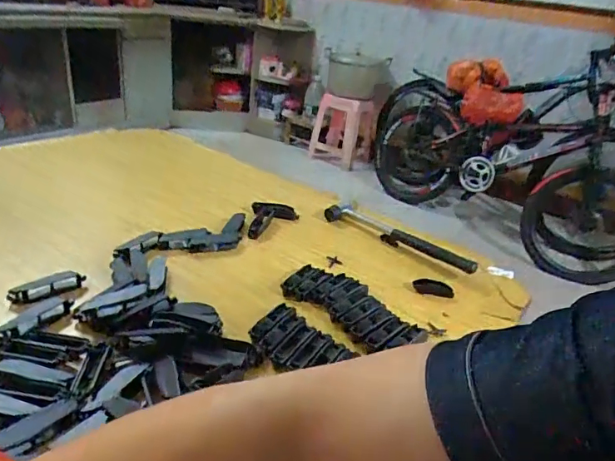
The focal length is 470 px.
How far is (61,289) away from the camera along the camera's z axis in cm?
51.6

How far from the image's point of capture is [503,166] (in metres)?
2.547

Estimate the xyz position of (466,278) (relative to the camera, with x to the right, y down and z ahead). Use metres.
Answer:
(0.212, 0.064, 0.630)

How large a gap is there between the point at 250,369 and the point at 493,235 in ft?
7.211

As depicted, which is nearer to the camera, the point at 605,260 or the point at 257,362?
the point at 257,362

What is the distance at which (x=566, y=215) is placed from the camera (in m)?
2.366

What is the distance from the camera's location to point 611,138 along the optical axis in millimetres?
2395

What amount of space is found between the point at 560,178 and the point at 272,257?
214.0 cm

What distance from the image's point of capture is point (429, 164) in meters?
2.652

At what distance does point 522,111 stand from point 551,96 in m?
0.179

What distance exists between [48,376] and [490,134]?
258.4 centimetres

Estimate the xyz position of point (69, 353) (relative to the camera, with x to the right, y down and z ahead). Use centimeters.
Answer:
(-21.5, 11.1, 41.9)

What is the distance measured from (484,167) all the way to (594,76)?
0.659 meters

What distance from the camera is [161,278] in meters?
0.553

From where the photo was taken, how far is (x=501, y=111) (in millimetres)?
2581

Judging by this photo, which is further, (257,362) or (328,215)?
(328,215)

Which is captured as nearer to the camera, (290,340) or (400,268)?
(290,340)

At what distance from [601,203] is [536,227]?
17.69 inches

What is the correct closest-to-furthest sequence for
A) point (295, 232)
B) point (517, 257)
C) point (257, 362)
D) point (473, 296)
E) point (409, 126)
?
point (257, 362) < point (473, 296) < point (295, 232) < point (517, 257) < point (409, 126)

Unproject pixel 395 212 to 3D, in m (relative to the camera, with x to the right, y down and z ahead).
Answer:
(0.539, -0.109, 2.881)

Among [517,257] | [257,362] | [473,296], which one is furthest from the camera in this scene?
[517,257]

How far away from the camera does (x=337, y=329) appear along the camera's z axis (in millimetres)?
509

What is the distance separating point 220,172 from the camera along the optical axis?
0.971m
